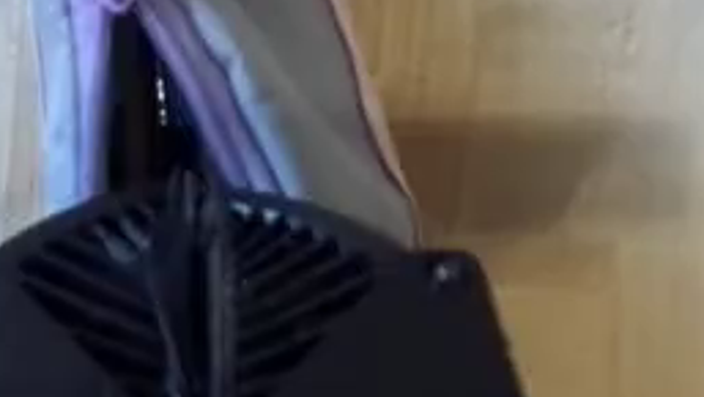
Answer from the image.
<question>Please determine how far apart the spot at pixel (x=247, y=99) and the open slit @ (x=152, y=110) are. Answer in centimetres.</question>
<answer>2.2 centimetres</answer>
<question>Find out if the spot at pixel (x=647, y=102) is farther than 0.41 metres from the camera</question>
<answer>no</answer>
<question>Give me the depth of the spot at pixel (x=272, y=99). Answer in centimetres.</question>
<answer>21.9 centimetres</answer>
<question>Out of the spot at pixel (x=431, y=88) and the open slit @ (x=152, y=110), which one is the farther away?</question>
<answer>the spot at pixel (x=431, y=88)</answer>
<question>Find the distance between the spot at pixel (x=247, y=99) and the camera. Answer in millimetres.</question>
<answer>217 millimetres</answer>
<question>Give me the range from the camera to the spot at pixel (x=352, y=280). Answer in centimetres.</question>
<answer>14.9 centimetres</answer>
